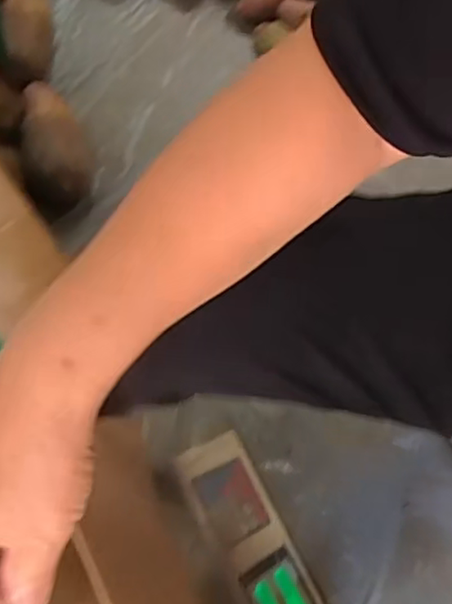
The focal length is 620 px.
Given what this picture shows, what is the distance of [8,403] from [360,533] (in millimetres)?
533

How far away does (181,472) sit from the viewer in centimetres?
62.5

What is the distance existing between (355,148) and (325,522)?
0.512 meters

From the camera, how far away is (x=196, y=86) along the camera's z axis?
0.870 metres

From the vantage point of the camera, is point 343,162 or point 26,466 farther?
point 343,162

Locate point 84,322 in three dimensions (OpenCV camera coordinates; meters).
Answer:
(-0.052, 0.008, 0.238)

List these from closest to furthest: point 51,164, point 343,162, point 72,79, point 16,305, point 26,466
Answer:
point 26,466 < point 343,162 < point 16,305 < point 51,164 < point 72,79

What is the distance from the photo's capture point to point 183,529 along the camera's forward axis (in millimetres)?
590

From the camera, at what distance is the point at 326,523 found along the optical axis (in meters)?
0.671

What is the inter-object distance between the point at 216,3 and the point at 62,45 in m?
0.227

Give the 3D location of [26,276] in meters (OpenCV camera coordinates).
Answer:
(-0.193, -0.025, 0.623)

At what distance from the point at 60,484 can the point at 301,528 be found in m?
0.475

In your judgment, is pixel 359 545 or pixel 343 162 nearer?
pixel 343 162

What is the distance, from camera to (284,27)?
0.820 meters

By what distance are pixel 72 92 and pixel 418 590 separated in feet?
2.641

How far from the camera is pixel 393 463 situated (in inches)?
27.40

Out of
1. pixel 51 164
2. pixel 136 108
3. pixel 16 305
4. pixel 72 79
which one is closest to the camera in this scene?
pixel 16 305

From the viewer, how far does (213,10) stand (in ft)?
2.909

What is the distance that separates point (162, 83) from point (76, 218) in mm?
222

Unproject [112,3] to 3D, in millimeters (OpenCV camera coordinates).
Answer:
(-159, -423, 896)

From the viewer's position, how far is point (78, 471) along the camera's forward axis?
0.254m

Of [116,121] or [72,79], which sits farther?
[72,79]

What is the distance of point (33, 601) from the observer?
283mm
